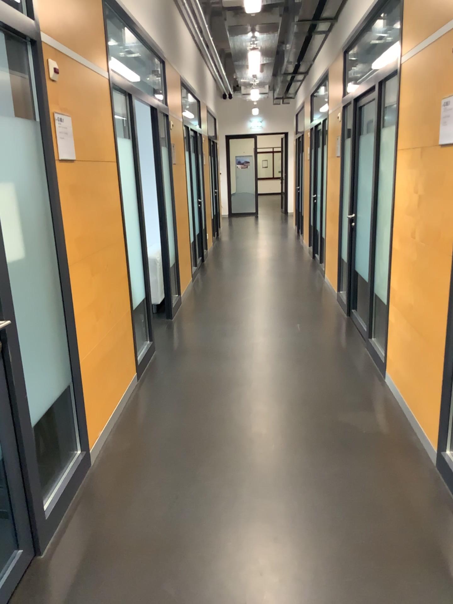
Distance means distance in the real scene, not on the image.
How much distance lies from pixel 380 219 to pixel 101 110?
209 cm

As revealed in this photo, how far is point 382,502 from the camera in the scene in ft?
7.52

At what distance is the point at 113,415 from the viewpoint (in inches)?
123

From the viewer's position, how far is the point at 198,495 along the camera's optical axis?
239 cm

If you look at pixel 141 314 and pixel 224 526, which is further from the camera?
pixel 141 314

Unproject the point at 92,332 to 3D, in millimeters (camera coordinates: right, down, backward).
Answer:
(-734, 205, -2748)

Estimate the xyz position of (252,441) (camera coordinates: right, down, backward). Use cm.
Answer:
(15, 83, -285)

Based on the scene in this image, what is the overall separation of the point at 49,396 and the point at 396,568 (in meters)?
1.61

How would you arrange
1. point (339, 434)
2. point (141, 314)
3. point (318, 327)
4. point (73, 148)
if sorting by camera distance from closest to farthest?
1. point (73, 148)
2. point (339, 434)
3. point (141, 314)
4. point (318, 327)

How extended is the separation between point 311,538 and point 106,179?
2197 mm

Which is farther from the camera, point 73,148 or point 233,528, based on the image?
point 73,148

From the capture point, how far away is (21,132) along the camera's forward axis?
2049mm

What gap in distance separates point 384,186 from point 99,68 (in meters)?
2.06

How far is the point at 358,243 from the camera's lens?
425 centimetres

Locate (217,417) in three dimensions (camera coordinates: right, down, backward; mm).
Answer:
(-53, 768, -3137)

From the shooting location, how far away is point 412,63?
2.57 m

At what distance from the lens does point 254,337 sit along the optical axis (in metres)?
4.56

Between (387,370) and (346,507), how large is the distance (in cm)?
102

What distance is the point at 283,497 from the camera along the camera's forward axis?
2.35 meters

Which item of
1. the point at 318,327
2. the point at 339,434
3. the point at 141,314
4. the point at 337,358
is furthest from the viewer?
the point at 318,327

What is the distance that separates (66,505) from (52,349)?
735 millimetres

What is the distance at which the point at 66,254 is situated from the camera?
240cm

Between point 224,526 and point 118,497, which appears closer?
point 224,526
